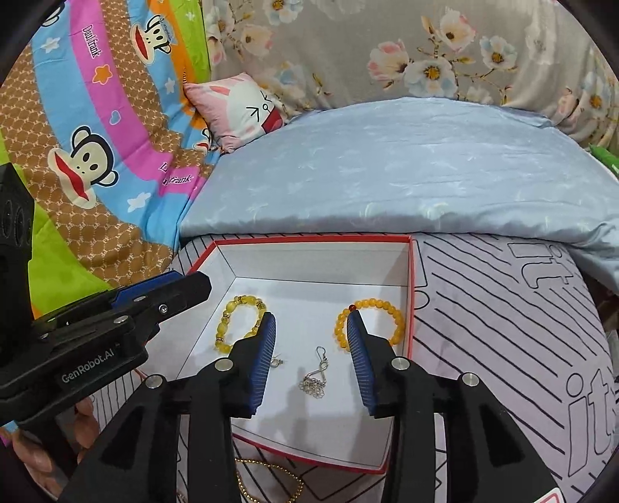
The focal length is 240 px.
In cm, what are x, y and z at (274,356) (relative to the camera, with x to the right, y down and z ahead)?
(-3.5, 9.2, 21.6)

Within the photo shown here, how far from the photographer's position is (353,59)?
687mm

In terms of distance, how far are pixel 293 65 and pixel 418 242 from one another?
3.114 ft

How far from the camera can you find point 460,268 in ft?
0.753

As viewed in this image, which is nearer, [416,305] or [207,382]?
[207,382]

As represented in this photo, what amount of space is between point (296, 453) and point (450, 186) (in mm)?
368

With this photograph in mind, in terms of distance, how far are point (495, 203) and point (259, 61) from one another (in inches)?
41.80

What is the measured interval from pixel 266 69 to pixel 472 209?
102.8cm

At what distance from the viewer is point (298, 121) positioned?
0.882 meters

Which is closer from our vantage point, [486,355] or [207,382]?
[207,382]

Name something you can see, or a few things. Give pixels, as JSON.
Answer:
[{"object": "red box", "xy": [408, 271]}]

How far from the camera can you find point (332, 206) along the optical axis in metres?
0.327

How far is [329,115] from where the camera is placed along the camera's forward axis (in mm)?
813

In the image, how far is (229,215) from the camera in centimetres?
38.8

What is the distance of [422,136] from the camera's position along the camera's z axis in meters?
0.481

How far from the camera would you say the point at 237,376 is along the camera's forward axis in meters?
0.075

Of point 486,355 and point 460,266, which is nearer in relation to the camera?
point 486,355

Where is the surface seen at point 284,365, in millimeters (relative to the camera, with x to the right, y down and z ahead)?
(-24, 97, 206)
